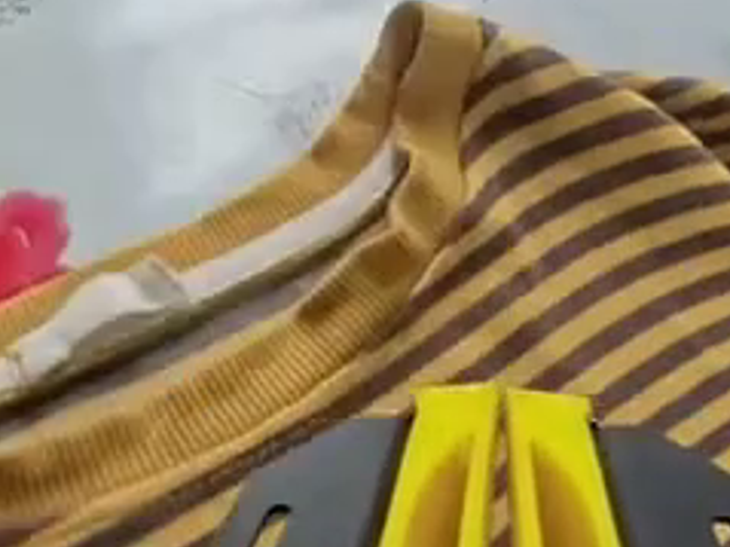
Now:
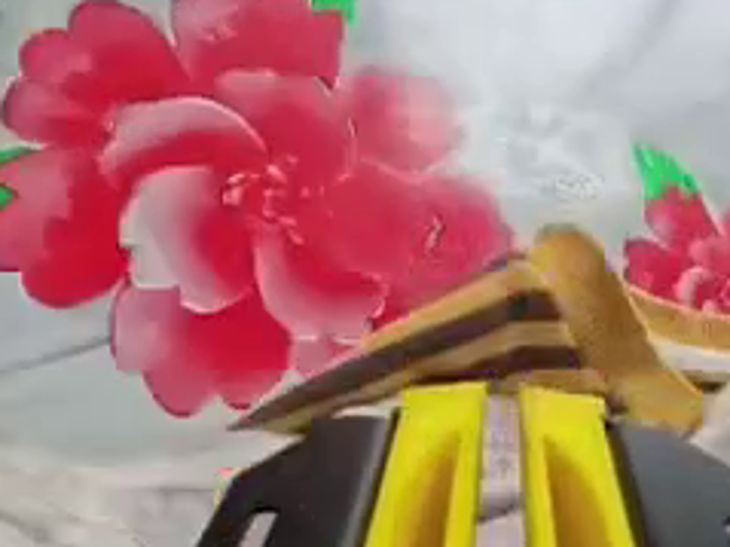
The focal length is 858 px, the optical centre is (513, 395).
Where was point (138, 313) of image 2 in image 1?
out of view
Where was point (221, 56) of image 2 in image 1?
out of view
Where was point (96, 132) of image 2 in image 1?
out of view
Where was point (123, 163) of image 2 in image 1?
out of view
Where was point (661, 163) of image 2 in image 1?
out of view
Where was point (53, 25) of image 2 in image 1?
out of view
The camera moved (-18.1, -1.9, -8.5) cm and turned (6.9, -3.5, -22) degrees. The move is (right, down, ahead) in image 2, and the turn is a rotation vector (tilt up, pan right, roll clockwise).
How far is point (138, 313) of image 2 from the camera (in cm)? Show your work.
Same point in image 1: out of view, so can't triangulate
Estimated depth: about 18.7 cm
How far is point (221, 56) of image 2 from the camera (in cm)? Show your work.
Same point in image 1: out of view, so can't triangulate
Estimated depth: about 21.4 cm
